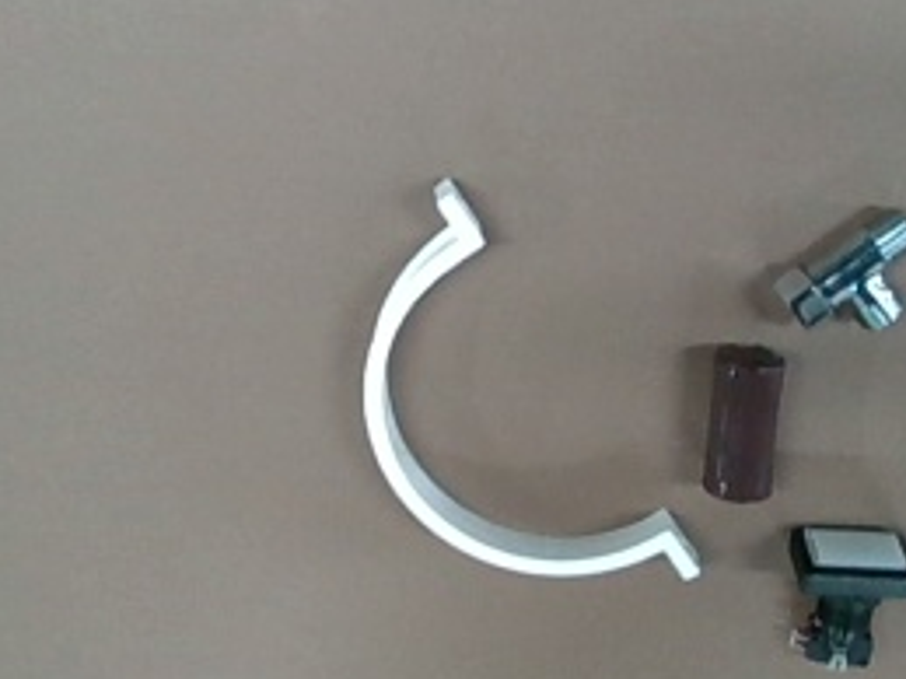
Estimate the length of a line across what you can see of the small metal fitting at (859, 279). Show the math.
Actual size: about 3.8 cm
Edges: (838, 247), (888, 323)
Apparent size = sqrt((888 - 838)^2 + (323 - 247)^2) = 91 px
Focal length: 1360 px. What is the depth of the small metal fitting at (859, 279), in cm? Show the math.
Distance from the camera = focal length * actual size / apparent size = 1360 * 3.8 / 91 = 56.8 cm
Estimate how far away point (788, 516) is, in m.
0.597
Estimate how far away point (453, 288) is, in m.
0.576
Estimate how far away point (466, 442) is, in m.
0.595
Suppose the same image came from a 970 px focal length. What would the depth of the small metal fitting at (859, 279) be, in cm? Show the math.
Distance from the camera = focal length * actual size / apparent size = 970 * 3.8 / 91 = 40.5 cm
